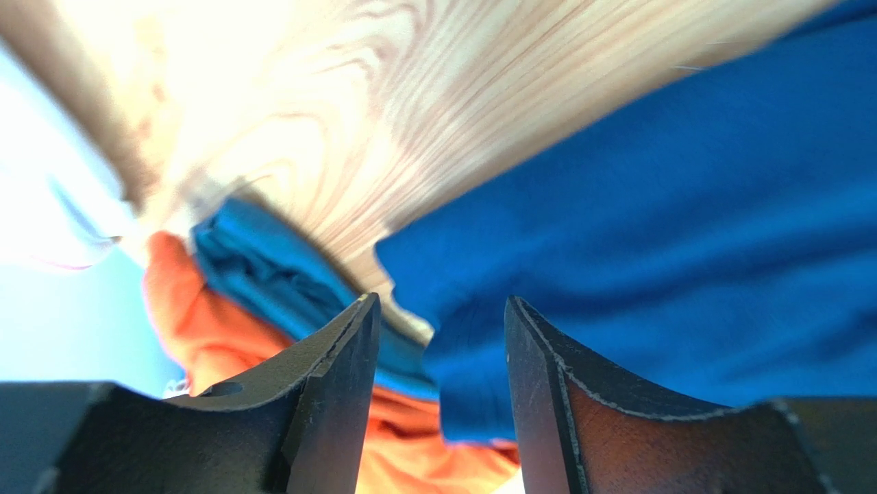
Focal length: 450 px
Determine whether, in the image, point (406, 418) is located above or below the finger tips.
Below
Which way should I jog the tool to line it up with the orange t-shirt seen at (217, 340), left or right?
Left
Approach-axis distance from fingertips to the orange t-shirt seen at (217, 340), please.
0.9 in
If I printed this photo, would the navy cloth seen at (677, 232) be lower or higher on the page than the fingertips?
Higher
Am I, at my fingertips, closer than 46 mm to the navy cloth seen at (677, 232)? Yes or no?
No
